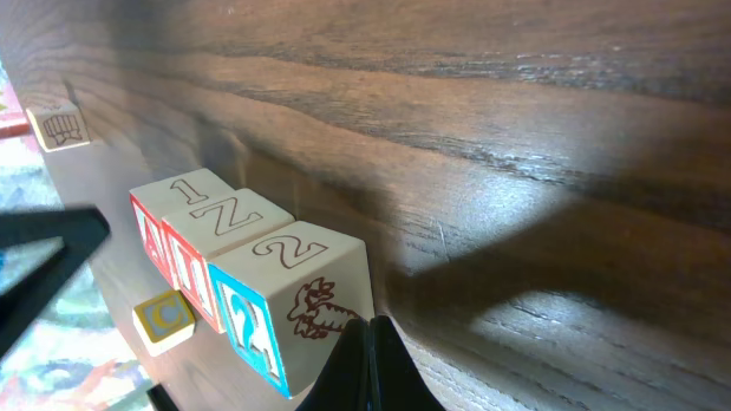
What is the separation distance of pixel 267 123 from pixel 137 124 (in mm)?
135

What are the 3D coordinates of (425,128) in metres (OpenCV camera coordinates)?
(0.011, -0.015, 0.073)

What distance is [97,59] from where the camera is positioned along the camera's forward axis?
0.220m

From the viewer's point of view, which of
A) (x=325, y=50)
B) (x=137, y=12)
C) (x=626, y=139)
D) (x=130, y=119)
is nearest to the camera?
(x=626, y=139)

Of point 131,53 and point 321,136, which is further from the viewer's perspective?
point 131,53

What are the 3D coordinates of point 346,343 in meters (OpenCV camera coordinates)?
(-0.004, 0.028, 0.079)

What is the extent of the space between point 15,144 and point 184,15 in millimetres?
1059

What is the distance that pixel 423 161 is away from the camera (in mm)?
76

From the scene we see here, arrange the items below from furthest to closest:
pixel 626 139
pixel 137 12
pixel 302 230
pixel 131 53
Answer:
pixel 131 53
pixel 137 12
pixel 302 230
pixel 626 139

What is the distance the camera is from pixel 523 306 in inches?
2.77

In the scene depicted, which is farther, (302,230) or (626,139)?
(302,230)

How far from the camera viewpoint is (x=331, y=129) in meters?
0.092

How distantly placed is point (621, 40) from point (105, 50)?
0.784 feet

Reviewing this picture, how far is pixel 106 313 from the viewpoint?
1.025 meters

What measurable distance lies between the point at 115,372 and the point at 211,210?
125.6 centimetres

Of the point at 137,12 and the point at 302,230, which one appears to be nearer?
the point at 302,230

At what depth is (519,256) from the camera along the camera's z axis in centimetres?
6.8

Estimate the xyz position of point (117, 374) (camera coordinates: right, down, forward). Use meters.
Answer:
(-0.710, 0.485, 1.081)

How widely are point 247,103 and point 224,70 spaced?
0.046 ft

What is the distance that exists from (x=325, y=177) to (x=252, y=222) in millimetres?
29

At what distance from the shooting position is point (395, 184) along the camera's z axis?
83 millimetres

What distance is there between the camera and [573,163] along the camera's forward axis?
0.184ft

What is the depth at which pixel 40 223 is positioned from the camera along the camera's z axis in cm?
15.5
